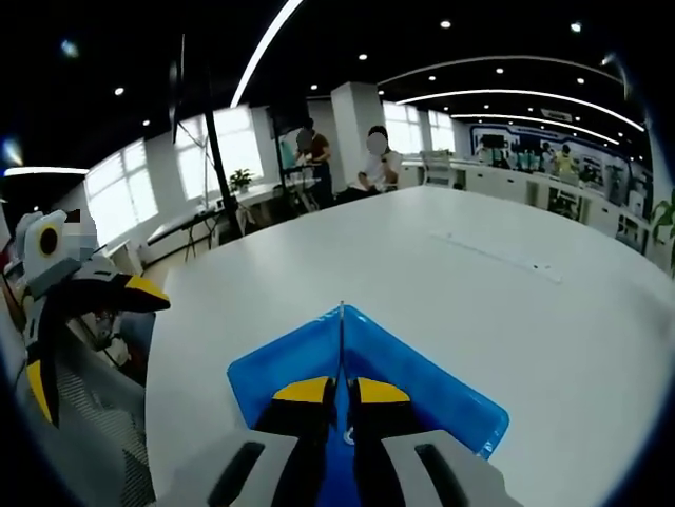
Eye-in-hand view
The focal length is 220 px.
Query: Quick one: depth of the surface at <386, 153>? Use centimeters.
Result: 183.9 cm
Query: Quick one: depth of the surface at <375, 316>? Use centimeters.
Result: 26.1 cm
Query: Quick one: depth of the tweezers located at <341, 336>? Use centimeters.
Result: 19.6 cm
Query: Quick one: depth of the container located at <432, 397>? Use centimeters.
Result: 12.9 cm
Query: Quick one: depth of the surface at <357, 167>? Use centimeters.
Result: 377.4 cm
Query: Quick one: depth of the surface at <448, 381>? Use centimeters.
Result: 11.6 cm
